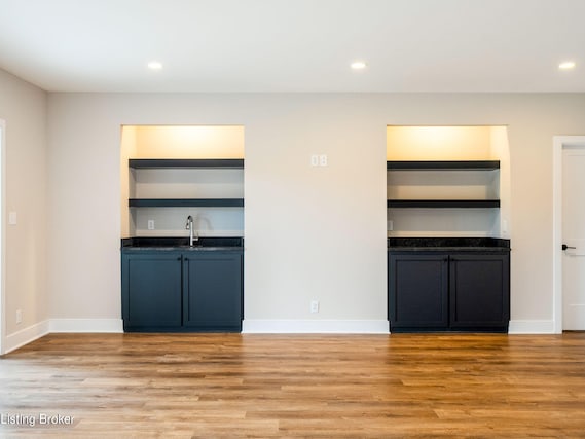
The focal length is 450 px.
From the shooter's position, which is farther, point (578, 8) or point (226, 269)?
point (226, 269)

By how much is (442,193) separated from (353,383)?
2673mm

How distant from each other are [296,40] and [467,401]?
109 inches

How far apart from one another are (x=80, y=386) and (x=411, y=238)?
3.53m

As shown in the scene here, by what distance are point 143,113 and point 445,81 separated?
10.1ft

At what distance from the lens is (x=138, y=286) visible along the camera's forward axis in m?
4.64

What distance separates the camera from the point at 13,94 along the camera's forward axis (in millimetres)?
4126

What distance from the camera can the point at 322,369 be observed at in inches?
140

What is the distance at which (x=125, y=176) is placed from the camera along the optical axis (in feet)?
15.8

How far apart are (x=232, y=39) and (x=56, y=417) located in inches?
109

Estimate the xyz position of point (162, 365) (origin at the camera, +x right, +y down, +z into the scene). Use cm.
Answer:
(-105, 118, 363)

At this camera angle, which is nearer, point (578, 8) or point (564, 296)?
point (578, 8)

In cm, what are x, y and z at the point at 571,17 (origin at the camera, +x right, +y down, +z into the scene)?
(182, -132, 296)

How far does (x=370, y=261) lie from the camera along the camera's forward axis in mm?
4720

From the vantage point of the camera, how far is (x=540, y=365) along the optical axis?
12.0ft

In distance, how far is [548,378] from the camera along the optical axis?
336cm

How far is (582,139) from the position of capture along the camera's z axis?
4707 mm

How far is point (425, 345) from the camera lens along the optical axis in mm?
4216

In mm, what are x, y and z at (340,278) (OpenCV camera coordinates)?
(506, 615, 4724)

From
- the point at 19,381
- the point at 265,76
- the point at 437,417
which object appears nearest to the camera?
the point at 437,417

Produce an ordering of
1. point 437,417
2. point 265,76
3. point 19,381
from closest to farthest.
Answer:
point 437,417 → point 19,381 → point 265,76

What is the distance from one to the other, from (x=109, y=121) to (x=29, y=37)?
4.96ft
